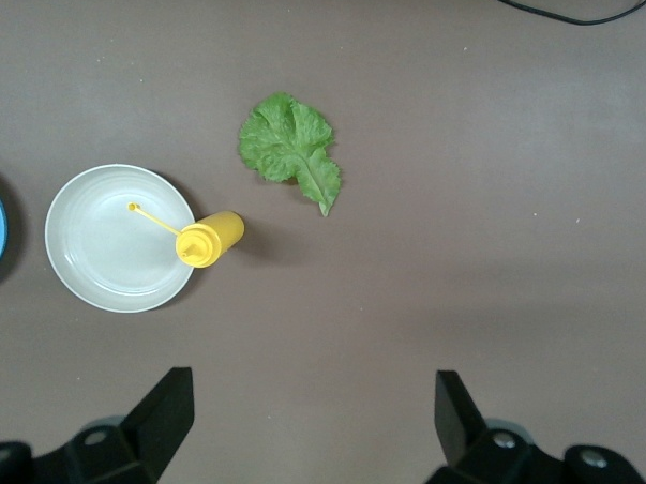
gripper-closest of the leaf @ (286,136) and the yellow bottle:
yellow bottle
